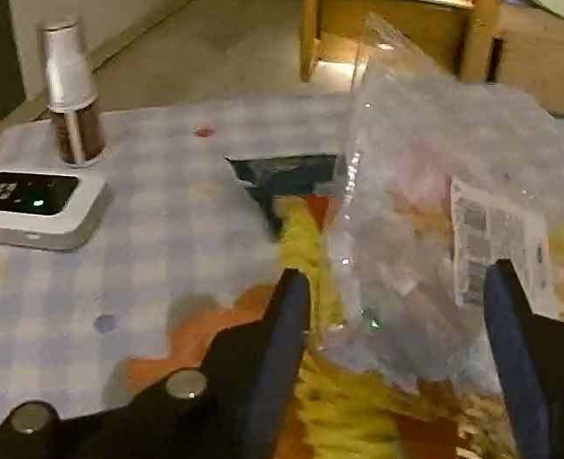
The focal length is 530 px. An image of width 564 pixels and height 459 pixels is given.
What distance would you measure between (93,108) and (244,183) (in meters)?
0.12

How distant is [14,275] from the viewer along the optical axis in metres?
0.26

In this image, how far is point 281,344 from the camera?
9.6cm

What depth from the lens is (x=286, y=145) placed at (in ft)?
1.17

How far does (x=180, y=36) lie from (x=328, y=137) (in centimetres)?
146.5

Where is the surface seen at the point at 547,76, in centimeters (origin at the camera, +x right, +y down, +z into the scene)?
(66.7, -38.0, 118.9)

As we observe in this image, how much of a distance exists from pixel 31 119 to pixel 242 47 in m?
0.70

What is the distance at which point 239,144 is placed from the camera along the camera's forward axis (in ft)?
1.18

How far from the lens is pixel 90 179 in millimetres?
300

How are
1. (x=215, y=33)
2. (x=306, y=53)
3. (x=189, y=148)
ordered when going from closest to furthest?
(x=189, y=148) < (x=306, y=53) < (x=215, y=33)

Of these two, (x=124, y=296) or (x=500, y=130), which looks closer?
(x=124, y=296)

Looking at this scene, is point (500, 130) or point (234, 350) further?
point (500, 130)

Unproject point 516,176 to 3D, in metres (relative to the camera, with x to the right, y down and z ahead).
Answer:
(0.154, -0.033, 0.326)

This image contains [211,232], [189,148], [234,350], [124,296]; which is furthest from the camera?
[189,148]

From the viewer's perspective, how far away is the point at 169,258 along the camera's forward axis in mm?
275

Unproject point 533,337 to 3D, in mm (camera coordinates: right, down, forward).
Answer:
(43, 20, 85)

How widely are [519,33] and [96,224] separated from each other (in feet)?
3.89

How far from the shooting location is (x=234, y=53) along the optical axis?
1.55 metres

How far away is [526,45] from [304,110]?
3.346 ft

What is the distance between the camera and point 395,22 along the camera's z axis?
1.35 metres

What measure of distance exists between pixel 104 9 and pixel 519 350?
61.72 inches

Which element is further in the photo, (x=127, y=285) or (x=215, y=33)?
(x=215, y=33)

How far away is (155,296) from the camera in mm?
254
